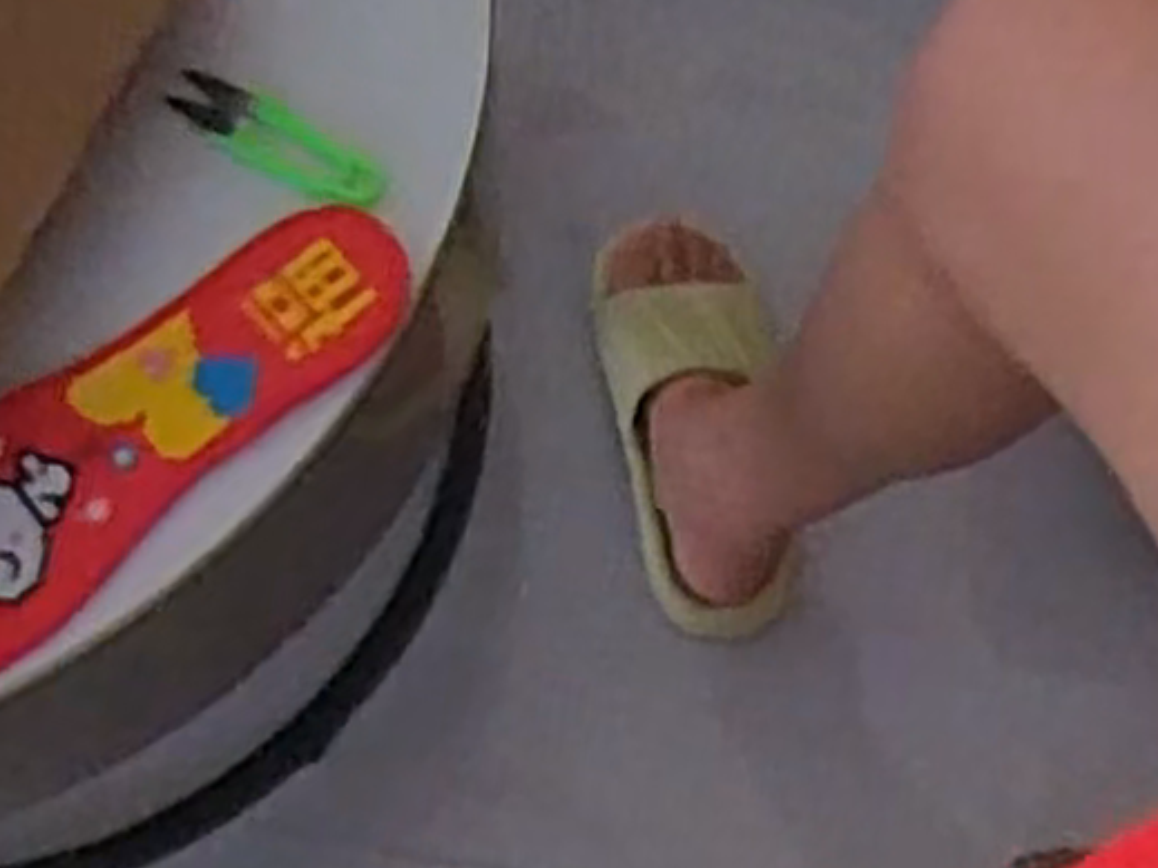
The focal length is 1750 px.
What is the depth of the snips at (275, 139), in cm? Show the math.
Endpoints: (176, 78), (377, 206)
Actual size ≈ 8.7 cm
Size in the image = √((377 - 176)² + (206 - 78)²) = 238 px
Distance from the camera = focal length · actual size / size in the image = 1750 · 8.7 / 238 = 64.0 cm
